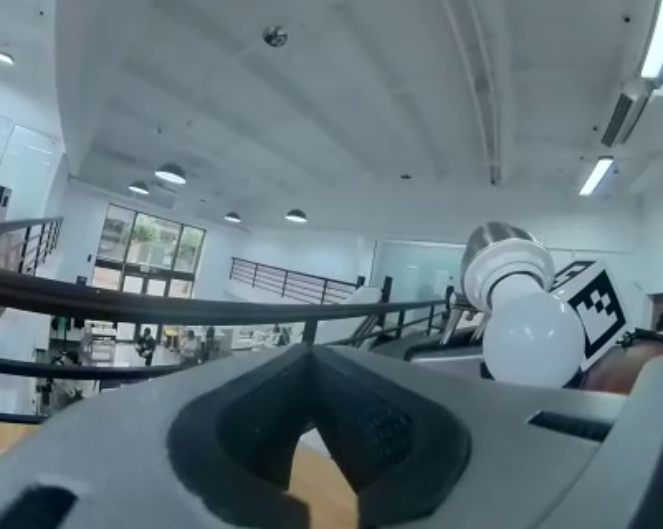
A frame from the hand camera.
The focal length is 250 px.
(1) Tell me the distance from the viewpoint to the spot at (343, 281). (in m)
Solution: 6.2
(2) Tell me the distance from the camera to the spot at (450, 228). (in m)
Solution: 5.2
(3) How far is it from the spot at (333, 313) over to the spot at (311, 57)? (in m)
Solution: 3.0
(4) how far away is the spot at (263, 119) from the camera in this shot
(in m)
Solution: 4.0
